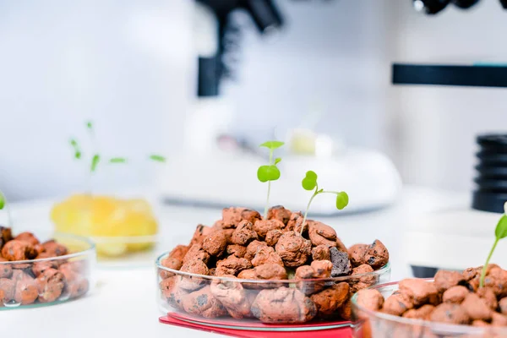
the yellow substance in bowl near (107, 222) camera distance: 58.7 cm
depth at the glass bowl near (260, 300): 42.0 cm
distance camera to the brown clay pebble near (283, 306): 42.2 cm
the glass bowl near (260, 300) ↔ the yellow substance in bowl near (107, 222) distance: 19.0 cm
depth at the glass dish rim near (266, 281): 41.4 cm
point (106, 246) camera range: 57.6 cm
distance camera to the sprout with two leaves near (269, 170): 45.2 cm
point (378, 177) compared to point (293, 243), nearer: point (293, 243)
